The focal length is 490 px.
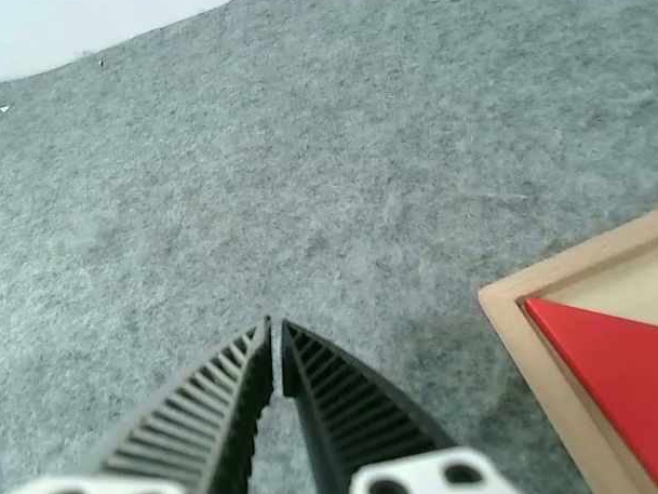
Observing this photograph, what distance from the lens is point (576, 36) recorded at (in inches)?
10.00

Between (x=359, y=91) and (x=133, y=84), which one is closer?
(x=359, y=91)

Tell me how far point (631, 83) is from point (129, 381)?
26.9cm

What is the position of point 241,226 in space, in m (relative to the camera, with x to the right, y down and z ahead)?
(-0.046, -0.011, 0.255)

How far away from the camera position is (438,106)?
0.257 meters

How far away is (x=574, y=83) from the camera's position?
23.7cm

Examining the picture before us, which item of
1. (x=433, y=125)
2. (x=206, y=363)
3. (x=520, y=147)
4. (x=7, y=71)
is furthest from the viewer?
(x=7, y=71)

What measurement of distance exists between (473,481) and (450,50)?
25.4 centimetres

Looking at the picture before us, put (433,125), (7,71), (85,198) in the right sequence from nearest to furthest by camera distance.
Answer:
(433,125) < (85,198) < (7,71)

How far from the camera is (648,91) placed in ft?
0.721

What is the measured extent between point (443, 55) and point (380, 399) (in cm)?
23.4

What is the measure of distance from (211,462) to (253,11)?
0.368 m

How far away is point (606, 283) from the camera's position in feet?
0.583

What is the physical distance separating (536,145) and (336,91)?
121mm

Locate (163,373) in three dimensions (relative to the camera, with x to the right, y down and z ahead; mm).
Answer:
(-75, 58, 222)

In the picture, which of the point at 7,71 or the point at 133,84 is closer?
the point at 133,84

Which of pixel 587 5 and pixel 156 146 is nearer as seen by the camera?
pixel 587 5

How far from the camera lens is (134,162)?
1.049ft

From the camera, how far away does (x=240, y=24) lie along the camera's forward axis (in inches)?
14.62

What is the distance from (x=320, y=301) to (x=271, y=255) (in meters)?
0.039

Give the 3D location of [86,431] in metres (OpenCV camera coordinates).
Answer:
(-0.109, 0.083, 0.219)

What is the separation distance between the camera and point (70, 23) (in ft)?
1.343

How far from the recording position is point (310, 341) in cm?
11.9
